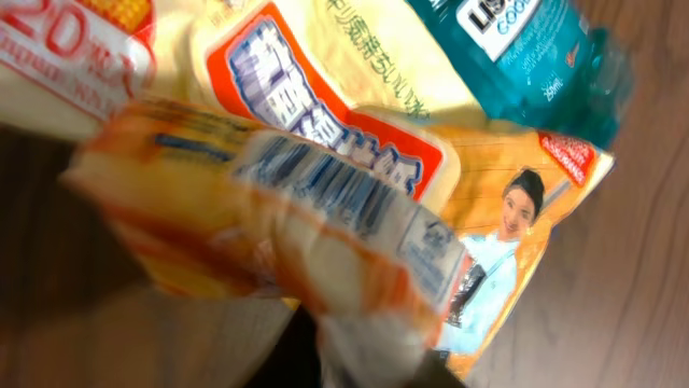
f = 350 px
How far do I shift left or right to line up with the cream snack packet at (x=89, y=49) (inches)? Digits only. Positive means right.
=> -3.4
Determine the axial distance between the fingertips and the cream snack packet at (x=89, y=49). (in inches) Digits only.
=> 2.2
Please tell me if, in the camera image, the end effector must shift up or down to be aimed at the cream snack packet at (x=89, y=49).
=> up
